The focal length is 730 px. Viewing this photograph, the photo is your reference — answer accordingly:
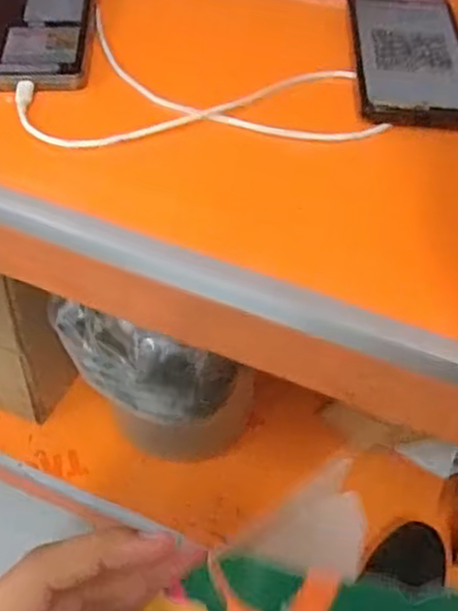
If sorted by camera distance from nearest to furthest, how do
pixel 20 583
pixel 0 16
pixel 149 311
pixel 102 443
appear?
pixel 20 583 < pixel 149 311 < pixel 0 16 < pixel 102 443

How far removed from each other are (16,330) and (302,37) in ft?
1.981

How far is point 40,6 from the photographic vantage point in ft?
1.793

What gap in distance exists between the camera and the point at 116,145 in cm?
45.8

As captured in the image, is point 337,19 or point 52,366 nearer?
point 337,19

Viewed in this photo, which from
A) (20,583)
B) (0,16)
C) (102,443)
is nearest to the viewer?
(20,583)

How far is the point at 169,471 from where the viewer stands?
3.548 feet

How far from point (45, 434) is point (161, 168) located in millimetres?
742

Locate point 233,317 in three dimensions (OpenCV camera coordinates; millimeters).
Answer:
(3, 7, 416)

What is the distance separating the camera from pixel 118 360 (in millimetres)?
823

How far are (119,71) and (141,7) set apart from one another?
0.338ft

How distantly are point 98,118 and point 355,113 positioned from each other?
16.5 cm

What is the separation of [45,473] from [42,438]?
0.054 metres

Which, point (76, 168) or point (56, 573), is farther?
point (76, 168)

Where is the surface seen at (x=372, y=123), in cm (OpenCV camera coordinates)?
(9.1, -11.5, 47.0)

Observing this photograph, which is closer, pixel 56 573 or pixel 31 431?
pixel 56 573

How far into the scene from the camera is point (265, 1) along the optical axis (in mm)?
595

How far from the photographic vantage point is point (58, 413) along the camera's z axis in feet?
3.640

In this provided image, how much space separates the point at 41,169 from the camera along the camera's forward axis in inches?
17.25

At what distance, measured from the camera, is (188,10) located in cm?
58.3

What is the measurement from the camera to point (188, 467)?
1.091 m

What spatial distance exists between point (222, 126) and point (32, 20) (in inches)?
7.01

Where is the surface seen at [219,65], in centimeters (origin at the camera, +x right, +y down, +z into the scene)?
(-0.7, -17.8, 54.9)
